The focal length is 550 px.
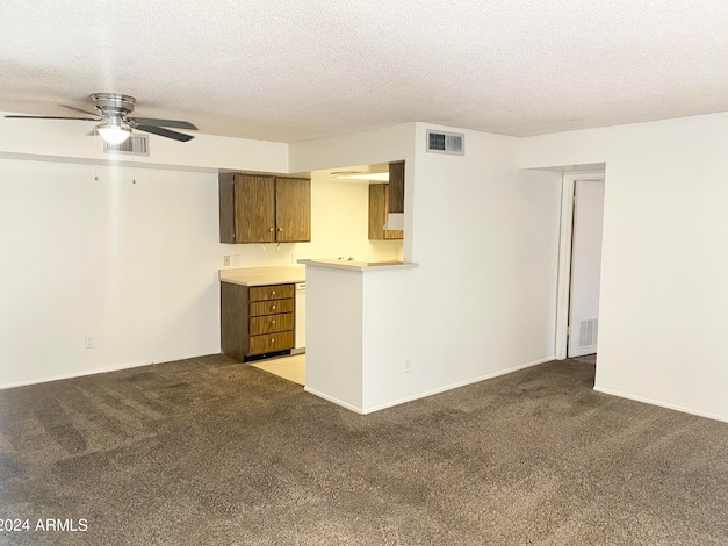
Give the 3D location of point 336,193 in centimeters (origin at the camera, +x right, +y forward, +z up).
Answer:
(-35, 696, 101)

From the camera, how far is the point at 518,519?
2.79 m

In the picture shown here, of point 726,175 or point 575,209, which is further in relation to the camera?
point 575,209

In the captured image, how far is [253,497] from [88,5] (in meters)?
2.47

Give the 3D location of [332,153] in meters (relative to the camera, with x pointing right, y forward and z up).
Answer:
(-0.30, 5.30, 1.15)

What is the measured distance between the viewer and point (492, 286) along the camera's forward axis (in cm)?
525

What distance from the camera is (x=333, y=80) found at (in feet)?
10.5

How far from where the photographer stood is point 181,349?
5961mm

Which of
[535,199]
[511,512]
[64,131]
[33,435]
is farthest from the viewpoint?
[535,199]

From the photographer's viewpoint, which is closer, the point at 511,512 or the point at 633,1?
the point at 633,1

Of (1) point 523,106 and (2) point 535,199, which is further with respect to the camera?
(2) point 535,199

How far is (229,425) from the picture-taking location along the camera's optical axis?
404 cm

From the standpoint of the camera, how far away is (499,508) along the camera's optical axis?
9.52 feet

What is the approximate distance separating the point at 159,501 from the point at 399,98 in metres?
2.81

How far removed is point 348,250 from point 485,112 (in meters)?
3.38

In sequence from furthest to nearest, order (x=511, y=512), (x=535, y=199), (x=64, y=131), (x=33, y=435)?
1. (x=535, y=199)
2. (x=64, y=131)
3. (x=33, y=435)
4. (x=511, y=512)

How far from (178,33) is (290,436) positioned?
2637 millimetres

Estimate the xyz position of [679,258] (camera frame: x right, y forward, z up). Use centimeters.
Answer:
(251, 435, 12)

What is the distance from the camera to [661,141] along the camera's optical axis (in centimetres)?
439

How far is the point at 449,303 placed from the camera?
16.1 feet

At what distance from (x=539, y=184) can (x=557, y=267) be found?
38.1 inches

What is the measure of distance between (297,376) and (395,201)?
1950 mm

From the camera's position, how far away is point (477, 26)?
2.29 m
